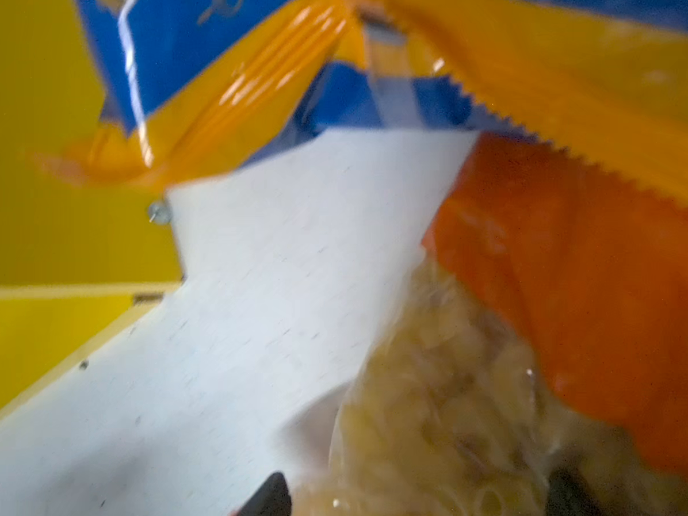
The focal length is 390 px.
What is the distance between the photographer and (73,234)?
7.08 inches

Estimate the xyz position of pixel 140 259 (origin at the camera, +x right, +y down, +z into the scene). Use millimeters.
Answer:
(-89, 1, 197)

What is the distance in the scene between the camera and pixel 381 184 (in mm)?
132

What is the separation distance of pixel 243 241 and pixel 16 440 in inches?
10.11

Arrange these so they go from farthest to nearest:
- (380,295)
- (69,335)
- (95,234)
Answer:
(69,335), (95,234), (380,295)

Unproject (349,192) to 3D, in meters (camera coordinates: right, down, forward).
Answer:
(0.003, -0.021, 0.140)

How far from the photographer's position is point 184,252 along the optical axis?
0.641 ft

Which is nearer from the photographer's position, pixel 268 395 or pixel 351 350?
pixel 351 350

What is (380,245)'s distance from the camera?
0.433 ft

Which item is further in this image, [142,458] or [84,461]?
[84,461]

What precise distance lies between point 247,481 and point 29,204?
130 millimetres

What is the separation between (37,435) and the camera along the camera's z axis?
0.291 metres

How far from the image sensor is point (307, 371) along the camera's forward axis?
0.152m

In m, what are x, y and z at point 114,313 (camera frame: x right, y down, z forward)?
(-0.115, 0.028, 0.226)

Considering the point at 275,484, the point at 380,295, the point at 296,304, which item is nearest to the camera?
the point at 275,484

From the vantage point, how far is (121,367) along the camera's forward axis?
230mm

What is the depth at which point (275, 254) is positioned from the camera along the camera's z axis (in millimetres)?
161

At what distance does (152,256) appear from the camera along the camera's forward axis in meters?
0.201

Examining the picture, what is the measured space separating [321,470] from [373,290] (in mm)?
68

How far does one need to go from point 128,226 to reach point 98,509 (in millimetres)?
159

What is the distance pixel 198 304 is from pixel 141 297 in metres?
0.040
